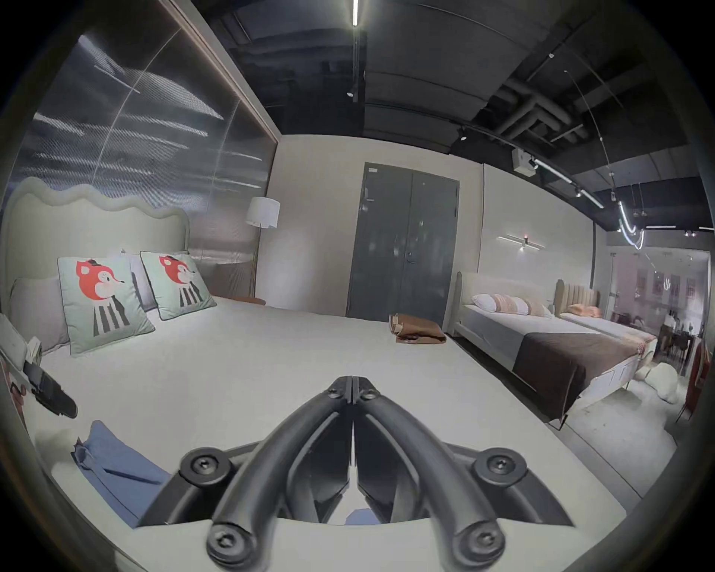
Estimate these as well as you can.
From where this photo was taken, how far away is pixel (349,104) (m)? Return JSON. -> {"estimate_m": 2.6}
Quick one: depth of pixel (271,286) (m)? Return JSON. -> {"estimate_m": 2.9}
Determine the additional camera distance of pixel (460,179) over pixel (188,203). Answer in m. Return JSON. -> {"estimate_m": 1.4}
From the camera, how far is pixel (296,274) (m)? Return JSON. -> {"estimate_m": 2.9}
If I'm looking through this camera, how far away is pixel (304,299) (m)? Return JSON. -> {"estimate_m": 2.9}
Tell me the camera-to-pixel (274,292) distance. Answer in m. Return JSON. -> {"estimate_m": 2.9}
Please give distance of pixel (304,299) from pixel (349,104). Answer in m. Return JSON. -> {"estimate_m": 3.2}
